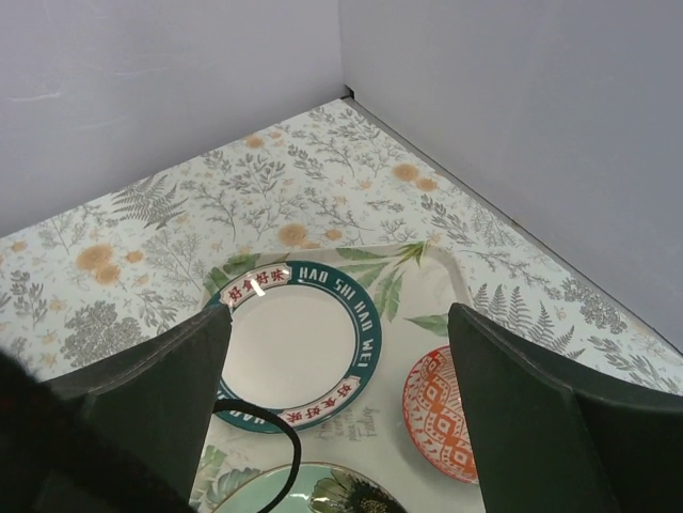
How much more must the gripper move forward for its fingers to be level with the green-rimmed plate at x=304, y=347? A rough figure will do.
The green-rimmed plate at x=304, y=347: 0.13 metres.
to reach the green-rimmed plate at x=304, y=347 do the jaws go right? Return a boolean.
false
